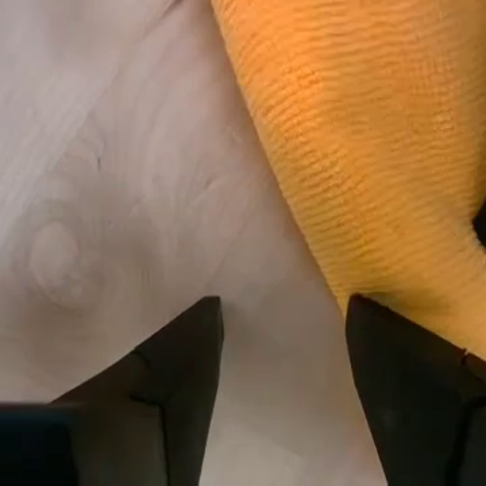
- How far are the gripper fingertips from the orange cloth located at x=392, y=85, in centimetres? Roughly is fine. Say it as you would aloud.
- Six centimetres
